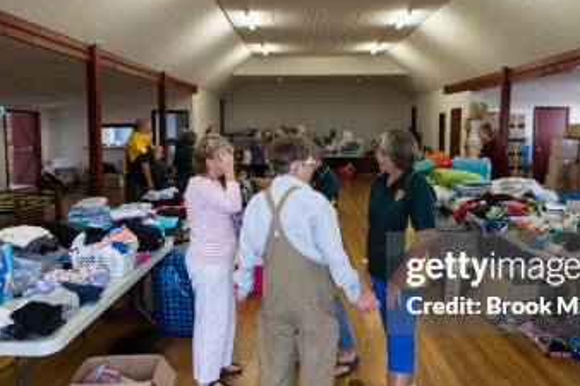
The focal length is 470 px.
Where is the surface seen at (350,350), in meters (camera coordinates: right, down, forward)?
(0.39, 1.01, 3.08)

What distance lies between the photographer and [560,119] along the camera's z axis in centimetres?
1180

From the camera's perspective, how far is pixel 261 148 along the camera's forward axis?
11410mm

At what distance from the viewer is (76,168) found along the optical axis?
1343 centimetres

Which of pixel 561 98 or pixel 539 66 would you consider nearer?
pixel 539 66

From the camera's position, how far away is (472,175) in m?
5.33

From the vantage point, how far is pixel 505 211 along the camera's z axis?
3833 millimetres

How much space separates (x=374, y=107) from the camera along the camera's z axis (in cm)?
1524

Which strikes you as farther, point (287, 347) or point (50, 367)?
point (50, 367)

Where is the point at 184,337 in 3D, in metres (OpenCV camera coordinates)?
(-0.78, 1.05, 3.54)

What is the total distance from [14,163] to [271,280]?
44.1 ft

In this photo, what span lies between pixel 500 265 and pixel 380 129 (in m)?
11.8

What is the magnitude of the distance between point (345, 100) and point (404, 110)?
194cm

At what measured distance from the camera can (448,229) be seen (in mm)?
4259

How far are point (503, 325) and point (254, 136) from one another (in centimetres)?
1127

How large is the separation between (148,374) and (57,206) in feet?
20.5

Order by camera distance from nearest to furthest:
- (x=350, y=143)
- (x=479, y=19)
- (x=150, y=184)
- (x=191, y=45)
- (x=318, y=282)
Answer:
(x=318, y=282) < (x=150, y=184) < (x=479, y=19) < (x=191, y=45) < (x=350, y=143)

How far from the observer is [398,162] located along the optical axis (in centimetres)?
214

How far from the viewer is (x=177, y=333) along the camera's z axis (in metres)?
3.55

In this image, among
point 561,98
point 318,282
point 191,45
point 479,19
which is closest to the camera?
point 318,282

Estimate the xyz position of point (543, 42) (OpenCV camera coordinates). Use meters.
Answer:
(3.53, -2.12, 6.42)

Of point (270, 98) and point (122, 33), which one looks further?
point (270, 98)

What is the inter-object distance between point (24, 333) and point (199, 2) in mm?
6089
